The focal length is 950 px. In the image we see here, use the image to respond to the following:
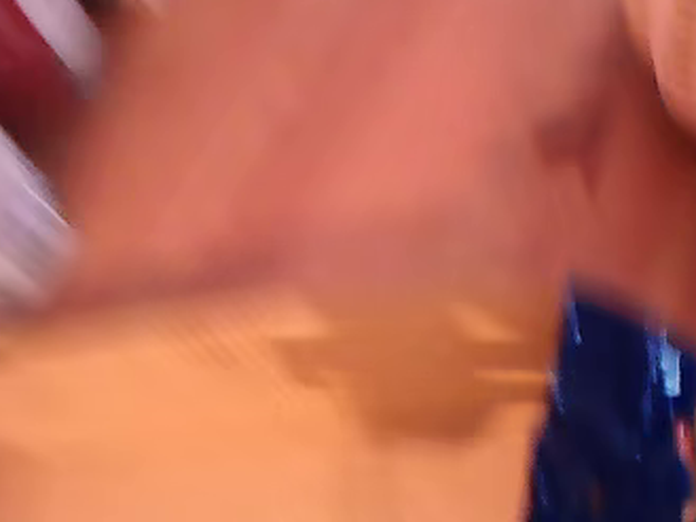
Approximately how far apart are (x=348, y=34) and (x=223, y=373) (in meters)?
0.168

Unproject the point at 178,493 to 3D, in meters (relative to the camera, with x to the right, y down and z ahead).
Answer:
(-0.059, 0.082, 0.335)

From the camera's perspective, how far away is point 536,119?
38.3 cm

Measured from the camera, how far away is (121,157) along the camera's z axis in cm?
43.0

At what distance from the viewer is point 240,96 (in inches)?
17.01

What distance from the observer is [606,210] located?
0.353m

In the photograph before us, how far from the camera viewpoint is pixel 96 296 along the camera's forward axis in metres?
0.392

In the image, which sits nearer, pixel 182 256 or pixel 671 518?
pixel 671 518

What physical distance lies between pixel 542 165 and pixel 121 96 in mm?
197

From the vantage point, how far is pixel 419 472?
0.317 metres

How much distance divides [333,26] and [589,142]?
134mm

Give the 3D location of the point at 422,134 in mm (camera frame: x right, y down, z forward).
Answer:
(30, -52, 395)

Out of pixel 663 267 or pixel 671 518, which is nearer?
pixel 671 518

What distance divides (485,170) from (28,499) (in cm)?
21.0

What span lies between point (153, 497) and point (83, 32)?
0.224m

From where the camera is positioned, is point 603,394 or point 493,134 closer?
point 603,394

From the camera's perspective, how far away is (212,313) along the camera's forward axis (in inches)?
14.70

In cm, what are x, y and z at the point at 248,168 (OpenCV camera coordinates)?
(-4.1, -3.8, 40.9)

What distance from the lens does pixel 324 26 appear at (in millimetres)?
441

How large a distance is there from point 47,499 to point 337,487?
0.107m

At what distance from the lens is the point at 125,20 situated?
0.477m
